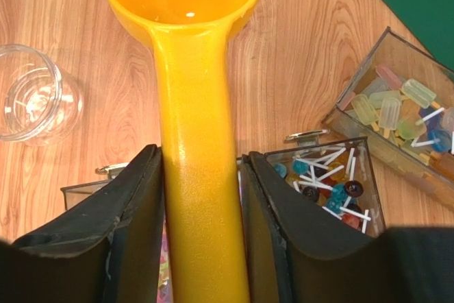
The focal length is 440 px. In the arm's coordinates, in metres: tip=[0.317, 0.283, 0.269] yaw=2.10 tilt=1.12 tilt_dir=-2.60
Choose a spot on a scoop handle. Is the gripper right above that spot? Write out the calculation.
Scoop handle: pixel (204, 220)
Spot straight below the gripper: (204, 162)
Gap right in the picture ≈ 0.001 m
Gap up in the picture ≈ -0.019 m
Picture right, in the arm's axes = (cos(yaw), sin(yaw)) = (cos(2.10), sin(2.10)) = (-0.505, 0.863)
Picture up, in the arm's axes = (-sin(yaw), cos(yaw)) = (-0.863, -0.505)
Move = gap right * picture right + gap up * picture up = 0.001 * (-0.505, 0.863) + (-0.019) * (-0.863, -0.505) = (0.016, 0.010) m
Target = tip + move = (0.317, 0.283) + (0.016, 0.010) = (0.333, 0.293) m
Length of the move = sqrt(0.016^2 + 0.010^2) = 0.019 m
Lined up (within 0.02 m)? 0.019 < 0.02, so yes
